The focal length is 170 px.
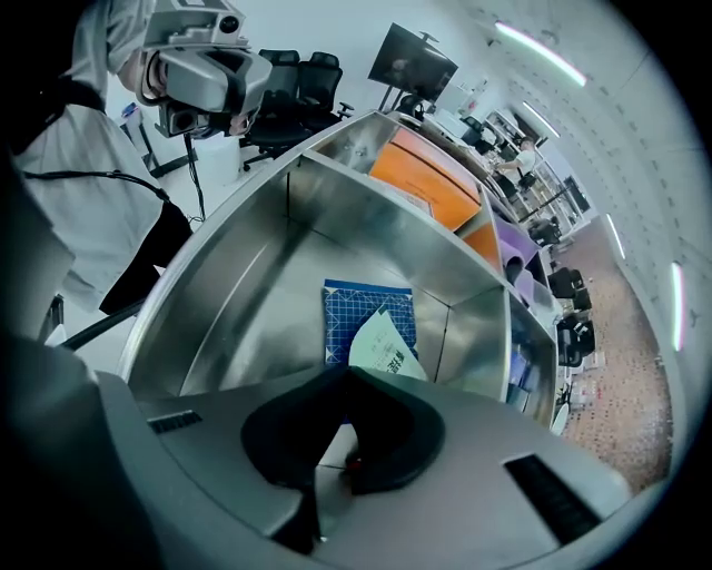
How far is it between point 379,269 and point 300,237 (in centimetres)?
9.4

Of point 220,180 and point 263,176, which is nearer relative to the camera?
point 263,176

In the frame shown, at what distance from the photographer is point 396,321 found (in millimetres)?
162

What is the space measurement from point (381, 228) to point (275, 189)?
3.69 inches

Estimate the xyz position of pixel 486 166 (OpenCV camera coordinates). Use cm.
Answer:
(209.1, -181.4, 186.1)

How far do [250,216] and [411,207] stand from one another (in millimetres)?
116

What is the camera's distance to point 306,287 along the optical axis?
0.515ft

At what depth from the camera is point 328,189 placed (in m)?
0.127

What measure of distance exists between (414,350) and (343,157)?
0.923 ft

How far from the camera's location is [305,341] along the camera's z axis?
0.459 ft

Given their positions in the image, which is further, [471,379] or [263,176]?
[471,379]

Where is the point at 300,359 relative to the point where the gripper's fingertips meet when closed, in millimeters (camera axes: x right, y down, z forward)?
(-36, 11, 27)

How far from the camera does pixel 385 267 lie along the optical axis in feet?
0.622

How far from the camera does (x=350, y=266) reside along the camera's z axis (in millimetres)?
179

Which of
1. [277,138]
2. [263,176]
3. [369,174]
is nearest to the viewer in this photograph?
[263,176]

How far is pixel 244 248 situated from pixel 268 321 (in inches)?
2.50

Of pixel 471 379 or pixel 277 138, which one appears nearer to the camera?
pixel 471 379

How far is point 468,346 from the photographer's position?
5.87 inches

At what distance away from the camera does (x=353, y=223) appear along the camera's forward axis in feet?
0.496

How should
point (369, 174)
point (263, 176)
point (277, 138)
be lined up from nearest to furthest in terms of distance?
point (263, 176), point (369, 174), point (277, 138)

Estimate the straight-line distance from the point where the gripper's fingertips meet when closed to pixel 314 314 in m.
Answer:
0.058

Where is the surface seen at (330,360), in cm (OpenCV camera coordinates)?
(-1.7, 6.4, 13.4)

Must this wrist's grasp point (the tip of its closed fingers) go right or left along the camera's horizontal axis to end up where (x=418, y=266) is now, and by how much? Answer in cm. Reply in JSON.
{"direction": "right", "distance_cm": 7.8}

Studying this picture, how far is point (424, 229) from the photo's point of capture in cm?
12.7

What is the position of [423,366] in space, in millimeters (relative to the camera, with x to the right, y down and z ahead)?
(76, 88, 160)

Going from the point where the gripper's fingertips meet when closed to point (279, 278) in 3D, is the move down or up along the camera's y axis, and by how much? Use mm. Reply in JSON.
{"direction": "up", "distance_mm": 58}

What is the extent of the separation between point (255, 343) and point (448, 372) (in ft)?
0.636
